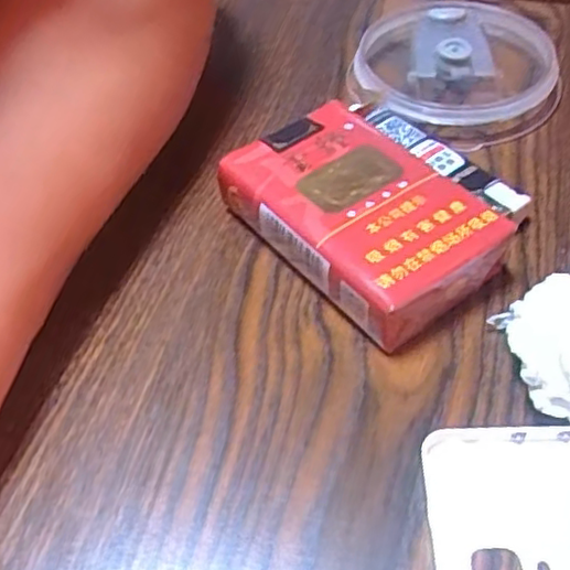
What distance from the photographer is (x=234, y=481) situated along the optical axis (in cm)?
20.0

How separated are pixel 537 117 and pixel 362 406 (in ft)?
0.478

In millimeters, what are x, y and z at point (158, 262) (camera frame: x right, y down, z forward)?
(-43, -7, 254)

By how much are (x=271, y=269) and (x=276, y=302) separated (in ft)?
0.053

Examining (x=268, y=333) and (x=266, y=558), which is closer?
(x=266, y=558)

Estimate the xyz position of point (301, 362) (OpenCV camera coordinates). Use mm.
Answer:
(5, 23, 225)

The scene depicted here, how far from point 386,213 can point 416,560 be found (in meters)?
0.101

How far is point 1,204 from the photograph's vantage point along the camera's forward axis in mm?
208

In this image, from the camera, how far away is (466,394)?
8.43 inches

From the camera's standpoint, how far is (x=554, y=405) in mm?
197

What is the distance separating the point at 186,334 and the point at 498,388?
0.094 m

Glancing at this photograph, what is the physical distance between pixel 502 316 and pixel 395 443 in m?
0.052

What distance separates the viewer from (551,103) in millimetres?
291

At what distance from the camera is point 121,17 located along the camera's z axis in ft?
0.776

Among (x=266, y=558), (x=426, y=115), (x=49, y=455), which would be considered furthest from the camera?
(x=426, y=115)

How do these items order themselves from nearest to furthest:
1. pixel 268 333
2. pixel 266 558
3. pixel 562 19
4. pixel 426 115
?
pixel 266 558, pixel 268 333, pixel 426 115, pixel 562 19

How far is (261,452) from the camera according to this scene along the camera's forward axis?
205 millimetres

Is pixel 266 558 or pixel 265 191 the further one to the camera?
pixel 265 191

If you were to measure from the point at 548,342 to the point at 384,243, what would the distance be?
5.4 centimetres

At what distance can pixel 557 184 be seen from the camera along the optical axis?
0.270 meters

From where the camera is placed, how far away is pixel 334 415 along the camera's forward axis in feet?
0.693

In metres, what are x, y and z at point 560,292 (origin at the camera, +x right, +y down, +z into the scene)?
(0.079, 0.002, 0.216)

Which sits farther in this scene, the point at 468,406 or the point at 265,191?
the point at 265,191
